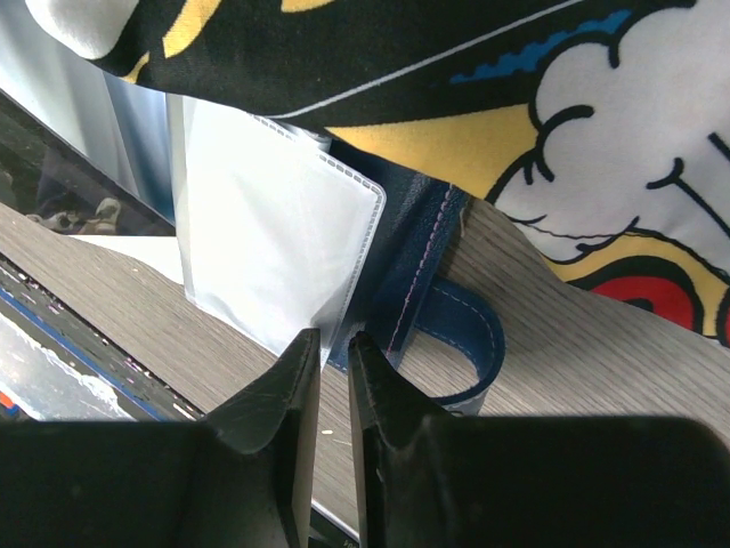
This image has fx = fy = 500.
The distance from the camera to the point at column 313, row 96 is 7.3 cm.
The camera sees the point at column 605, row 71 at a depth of 7.1 cm.
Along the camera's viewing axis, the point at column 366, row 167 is 10.4 cm out.
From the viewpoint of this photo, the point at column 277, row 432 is 7.1 cm away.
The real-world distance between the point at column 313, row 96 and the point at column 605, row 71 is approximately 4.1 cm.
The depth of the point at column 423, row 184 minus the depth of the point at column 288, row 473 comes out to 3.1 cm.
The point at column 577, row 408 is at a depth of 13.1 cm.
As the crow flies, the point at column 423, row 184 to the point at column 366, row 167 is 1.3 cm.
